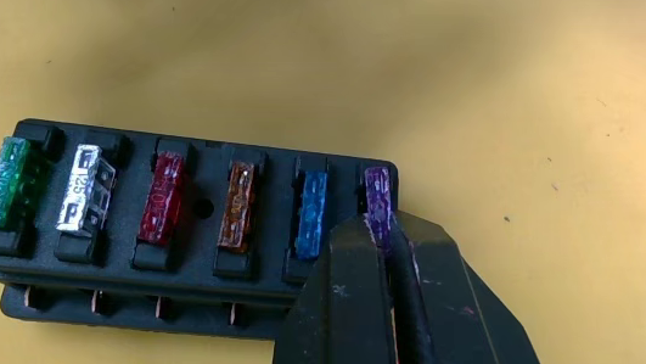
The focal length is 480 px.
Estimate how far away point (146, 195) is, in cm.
11.4
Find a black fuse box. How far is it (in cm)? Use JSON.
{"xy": [186, 285], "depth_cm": 11.1}
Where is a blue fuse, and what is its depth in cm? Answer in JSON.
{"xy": [314, 191], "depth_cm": 11.7}
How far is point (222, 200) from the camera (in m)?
0.117
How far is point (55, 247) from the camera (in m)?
0.105
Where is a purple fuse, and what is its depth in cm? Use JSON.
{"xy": [376, 177], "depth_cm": 11.1}
